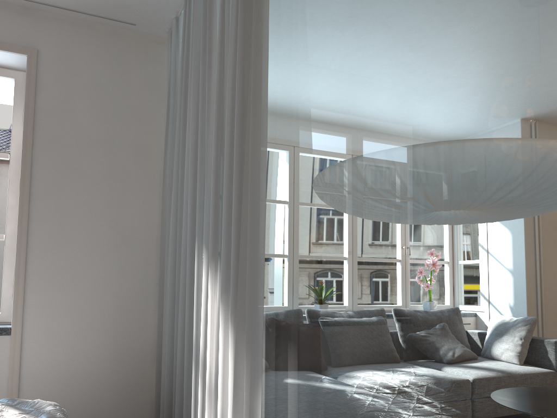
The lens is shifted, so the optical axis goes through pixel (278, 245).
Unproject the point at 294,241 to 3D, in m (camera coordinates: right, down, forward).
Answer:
(0.05, -0.01, 1.61)

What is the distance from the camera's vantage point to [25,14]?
3016 millimetres

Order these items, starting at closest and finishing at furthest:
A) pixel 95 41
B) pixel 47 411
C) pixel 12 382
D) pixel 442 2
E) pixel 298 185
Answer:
pixel 442 2, pixel 298 185, pixel 47 411, pixel 12 382, pixel 95 41

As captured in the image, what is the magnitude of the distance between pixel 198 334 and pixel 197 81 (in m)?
1.27

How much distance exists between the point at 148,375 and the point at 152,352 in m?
0.15

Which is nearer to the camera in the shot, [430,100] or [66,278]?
[430,100]

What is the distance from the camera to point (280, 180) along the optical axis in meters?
1.73

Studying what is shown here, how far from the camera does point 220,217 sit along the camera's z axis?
212 centimetres

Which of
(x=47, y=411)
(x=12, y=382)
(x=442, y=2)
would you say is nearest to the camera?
(x=442, y=2)

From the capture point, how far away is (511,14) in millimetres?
858

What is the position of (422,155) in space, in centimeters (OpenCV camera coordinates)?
(31, -20, 105)

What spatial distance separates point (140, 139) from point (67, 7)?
0.89 meters

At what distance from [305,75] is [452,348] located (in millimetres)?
1025

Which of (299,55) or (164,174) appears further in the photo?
(164,174)

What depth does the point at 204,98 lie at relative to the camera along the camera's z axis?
2.32 meters

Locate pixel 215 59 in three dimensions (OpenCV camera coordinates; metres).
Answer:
(-0.30, -0.87, 2.25)

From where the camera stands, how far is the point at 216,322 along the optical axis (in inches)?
79.5

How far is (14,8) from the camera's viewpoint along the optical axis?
2.99m

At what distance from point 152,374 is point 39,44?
2.23 metres

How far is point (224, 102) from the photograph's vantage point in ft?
6.87

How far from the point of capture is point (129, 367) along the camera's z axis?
3121 millimetres

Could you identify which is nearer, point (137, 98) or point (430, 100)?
point (430, 100)

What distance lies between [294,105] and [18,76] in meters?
2.43
